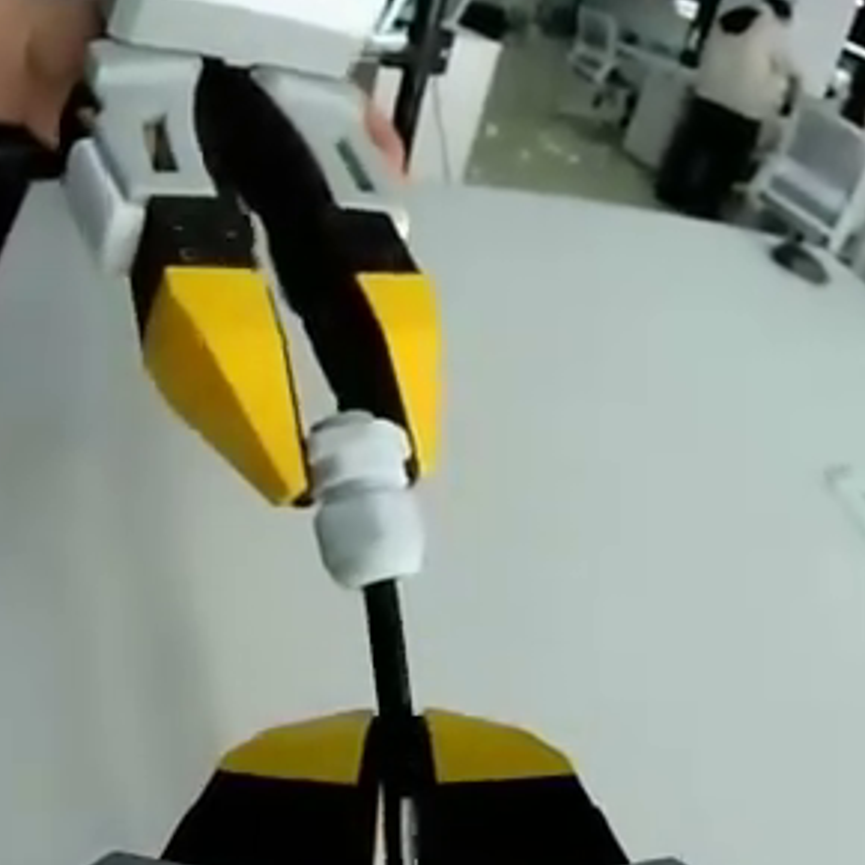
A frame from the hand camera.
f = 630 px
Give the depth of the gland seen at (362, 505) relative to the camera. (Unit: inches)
4 in.
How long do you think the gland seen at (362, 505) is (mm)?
32 mm.
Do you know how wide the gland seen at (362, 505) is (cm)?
2 cm.
